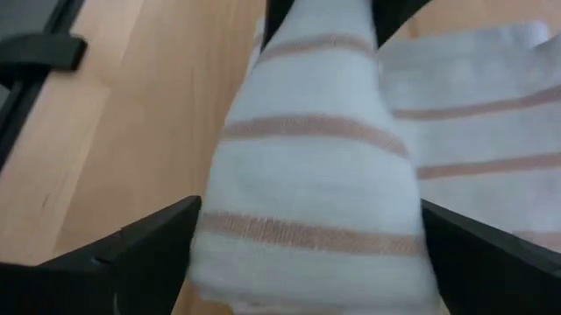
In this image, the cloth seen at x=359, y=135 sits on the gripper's right.
